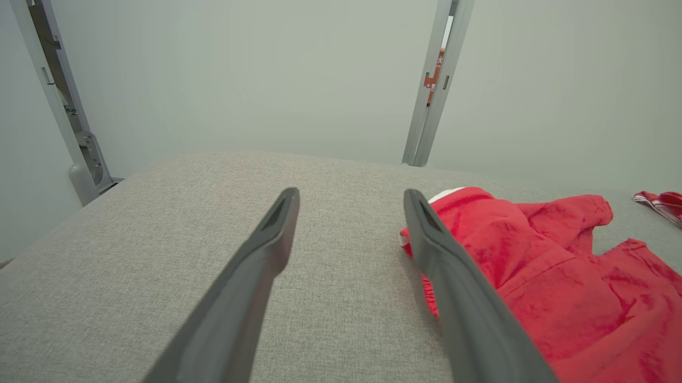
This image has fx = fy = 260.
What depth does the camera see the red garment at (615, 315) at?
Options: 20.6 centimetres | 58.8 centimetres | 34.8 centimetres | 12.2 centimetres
20.6 centimetres

